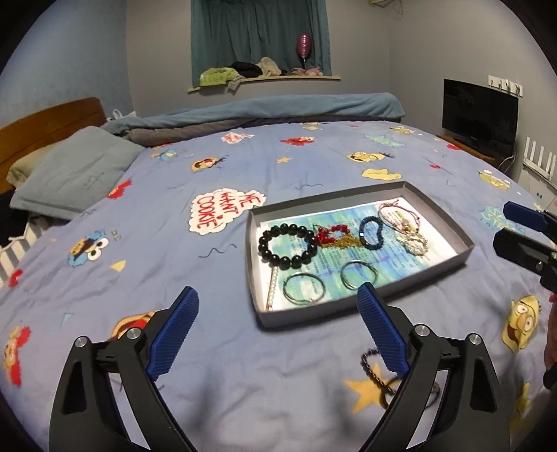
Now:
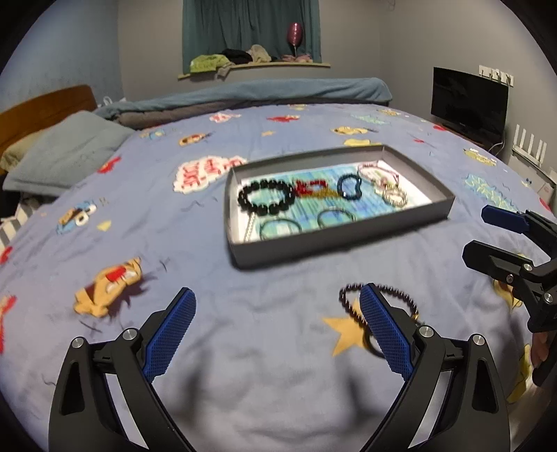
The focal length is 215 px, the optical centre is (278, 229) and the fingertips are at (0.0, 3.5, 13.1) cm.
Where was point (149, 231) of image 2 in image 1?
[167, 279]
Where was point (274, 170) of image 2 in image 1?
[294, 212]
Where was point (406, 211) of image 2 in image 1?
[428, 270]
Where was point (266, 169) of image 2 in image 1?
[286, 212]
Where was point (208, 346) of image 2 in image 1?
[242, 409]
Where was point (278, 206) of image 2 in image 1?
[301, 258]
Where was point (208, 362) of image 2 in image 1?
[243, 423]
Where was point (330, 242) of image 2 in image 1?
[354, 305]
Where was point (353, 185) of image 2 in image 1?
[375, 230]
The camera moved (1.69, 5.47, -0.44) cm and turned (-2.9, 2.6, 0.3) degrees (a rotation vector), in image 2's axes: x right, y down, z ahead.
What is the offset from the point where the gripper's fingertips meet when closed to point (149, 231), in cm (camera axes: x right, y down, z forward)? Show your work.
Same point in image 1: (167, 279)
Lens distortion: too large to triangulate
Depth by eye ≈ 26.5 cm
Right of the camera ≈ -18.3 cm
Down from the camera ≈ 0.3 cm
From the fingertips = (right, down, depth) - fingertips = (-18.3, 0.3, 26.5) - (0.0, 3.5, 13.1) = (-18.3, -3.2, 13.4) cm
Would closing now pinch that exact spot? no
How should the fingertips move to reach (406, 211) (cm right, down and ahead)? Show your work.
Same point in image 1: (428, 270)
Lens distortion: too large to triangulate
Depth by eye ≈ 20.7 cm
Right of the camera ≈ 14.1 cm
Down from the camera ≈ -2.0 cm
From the fingertips = (right, down, depth) - fingertips = (14.1, -2.0, 20.7) - (0.0, 3.5, 13.1) = (14.1, -5.5, 7.6) cm
Would closing now pinch that exact spot? no
